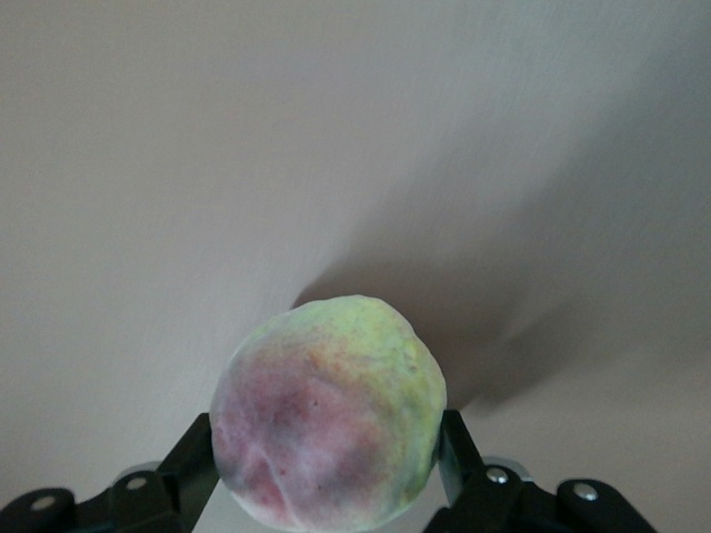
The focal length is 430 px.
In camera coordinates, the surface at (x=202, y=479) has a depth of 5 inches.
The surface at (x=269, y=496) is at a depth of 5 inches.
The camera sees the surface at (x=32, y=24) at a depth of 7 inches.
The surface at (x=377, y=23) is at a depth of 6 inches.
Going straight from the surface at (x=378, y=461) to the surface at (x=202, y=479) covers 2 inches.
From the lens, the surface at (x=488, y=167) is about 6 inches away.
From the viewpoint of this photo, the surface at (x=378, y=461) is 4 inches away.
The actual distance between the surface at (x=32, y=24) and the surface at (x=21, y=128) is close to 2 inches.
